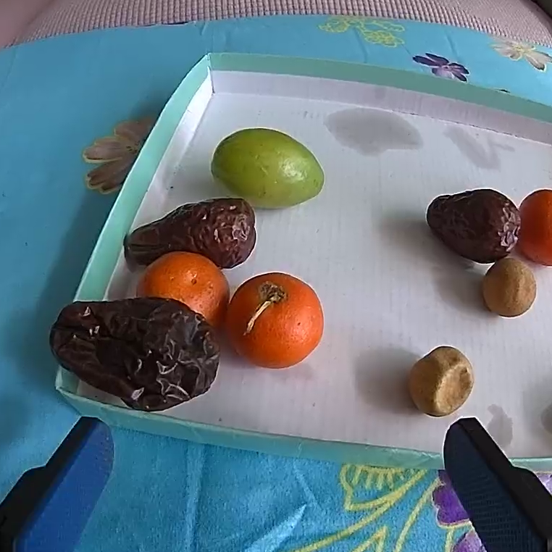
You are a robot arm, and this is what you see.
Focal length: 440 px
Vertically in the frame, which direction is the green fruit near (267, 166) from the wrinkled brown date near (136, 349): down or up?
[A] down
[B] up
[B]
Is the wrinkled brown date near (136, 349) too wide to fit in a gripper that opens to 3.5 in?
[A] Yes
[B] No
[B]
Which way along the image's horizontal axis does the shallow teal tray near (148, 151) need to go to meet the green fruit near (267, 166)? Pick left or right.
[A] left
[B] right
[B]
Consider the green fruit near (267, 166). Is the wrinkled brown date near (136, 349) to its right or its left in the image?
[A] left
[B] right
[A]
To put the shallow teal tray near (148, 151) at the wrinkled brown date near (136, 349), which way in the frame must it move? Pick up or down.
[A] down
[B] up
[A]
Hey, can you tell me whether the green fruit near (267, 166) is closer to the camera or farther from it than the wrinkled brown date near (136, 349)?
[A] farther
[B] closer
[A]
